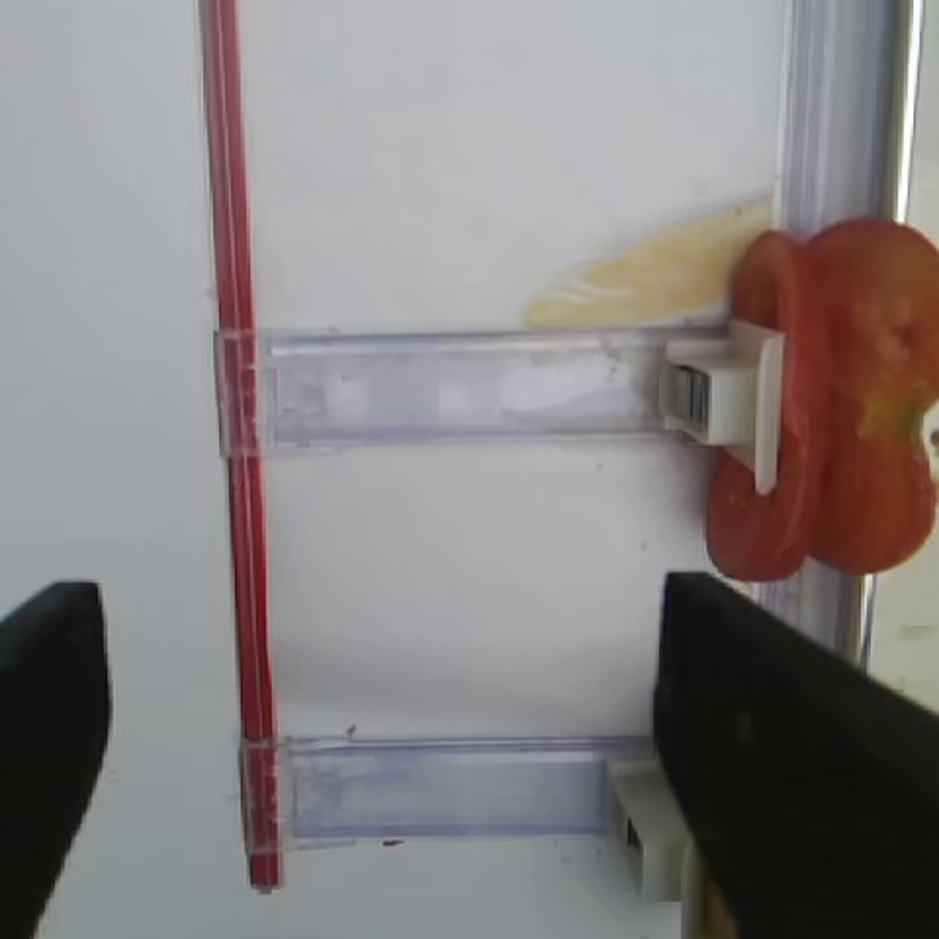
How much should the end effector move right or left, up or down, and forward or back to get to the pale yellowish scrap? A rough figure will do.
right by 3 inches; up by 0 inches; forward by 7 inches
For alignment with the tomato slices, what lateral step should the arm take? A rough figure will do.
right by 5 inches
Would the gripper still be short of the tomato slices after advancing 10 inches in the direction it points?
no
